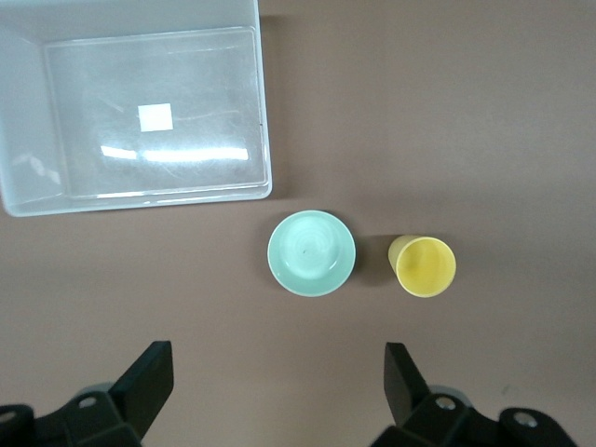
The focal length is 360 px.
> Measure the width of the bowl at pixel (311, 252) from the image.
0.124 meters
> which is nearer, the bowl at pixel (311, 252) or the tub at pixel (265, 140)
the tub
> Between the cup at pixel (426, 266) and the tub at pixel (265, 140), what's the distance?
0.281 meters
